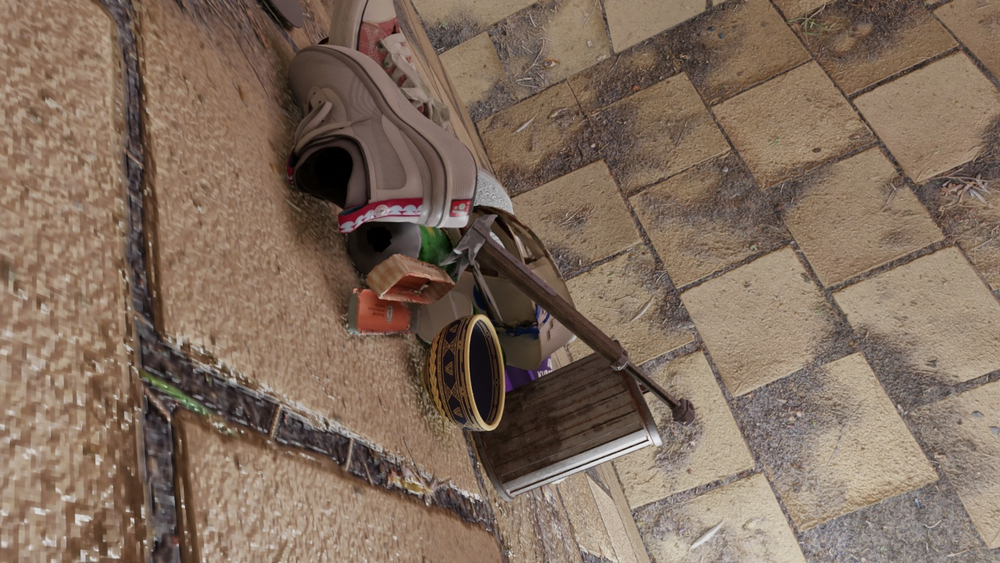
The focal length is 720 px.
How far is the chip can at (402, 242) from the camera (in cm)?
75.1
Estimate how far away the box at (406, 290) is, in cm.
64.1
